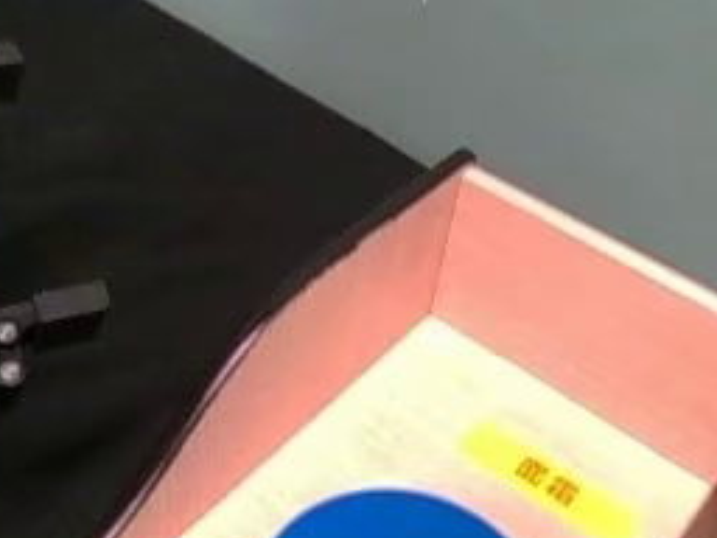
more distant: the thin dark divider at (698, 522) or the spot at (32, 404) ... spot at (32, 404)
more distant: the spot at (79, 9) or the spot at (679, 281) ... spot at (79, 9)
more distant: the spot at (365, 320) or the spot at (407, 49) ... spot at (407, 49)
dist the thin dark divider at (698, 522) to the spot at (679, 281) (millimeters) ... 64
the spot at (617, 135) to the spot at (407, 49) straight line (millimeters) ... 111
